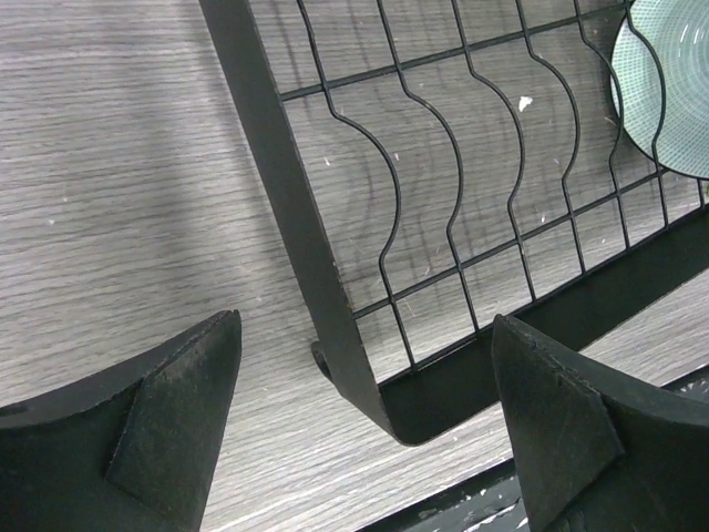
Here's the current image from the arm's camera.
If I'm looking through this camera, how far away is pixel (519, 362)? 12.0 centimetres
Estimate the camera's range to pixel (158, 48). 18.4 centimetres
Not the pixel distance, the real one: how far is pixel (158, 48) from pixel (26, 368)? 12.8 centimetres
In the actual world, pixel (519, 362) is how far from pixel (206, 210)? 13.4 centimetres
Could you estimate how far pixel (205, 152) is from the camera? 19.3 centimetres
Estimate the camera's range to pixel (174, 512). 10.1 centimetres
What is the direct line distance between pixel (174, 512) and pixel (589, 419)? 8.5 centimetres
